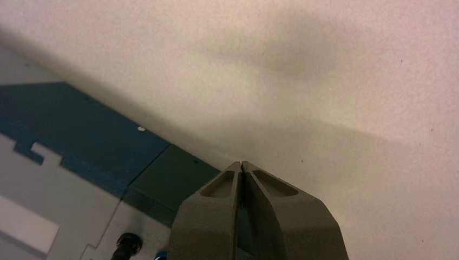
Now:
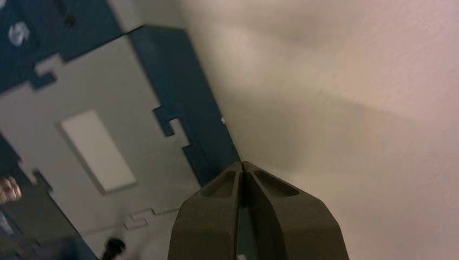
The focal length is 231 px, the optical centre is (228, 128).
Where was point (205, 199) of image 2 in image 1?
on the gripper
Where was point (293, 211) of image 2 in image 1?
on the gripper
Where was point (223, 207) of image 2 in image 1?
on the gripper
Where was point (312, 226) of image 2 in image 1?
on the gripper
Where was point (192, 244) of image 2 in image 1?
on the gripper
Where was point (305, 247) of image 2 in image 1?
on the gripper
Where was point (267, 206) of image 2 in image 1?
on the gripper
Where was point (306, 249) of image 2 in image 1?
on the gripper
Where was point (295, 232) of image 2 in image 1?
on the gripper
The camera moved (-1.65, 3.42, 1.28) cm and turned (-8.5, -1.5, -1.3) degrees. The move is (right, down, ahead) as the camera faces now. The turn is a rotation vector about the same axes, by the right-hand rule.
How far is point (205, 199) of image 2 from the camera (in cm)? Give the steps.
Match in image 1: it moves with the camera, so can't triangulate
Estimated depth: about 8.6 cm
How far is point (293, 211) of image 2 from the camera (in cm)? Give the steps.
Match in image 1: it moves with the camera, so can't triangulate
Estimated depth: about 7.7 cm
